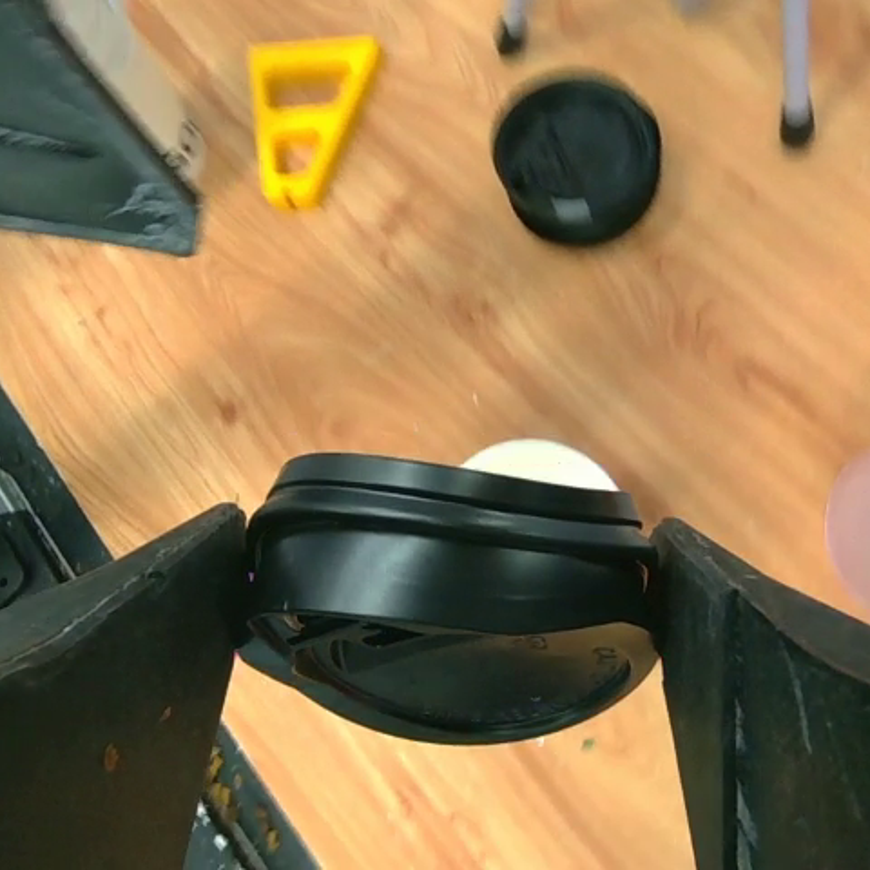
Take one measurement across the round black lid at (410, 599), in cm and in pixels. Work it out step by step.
True size: about 6.9 cm
Endpoints: (247, 578), (658, 633)
Size in the image = sqrt((658 - 247)^2 + (633 - 578)^2) = 415 px
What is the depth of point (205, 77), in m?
0.577
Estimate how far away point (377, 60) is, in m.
0.545
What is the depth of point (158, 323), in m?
0.531
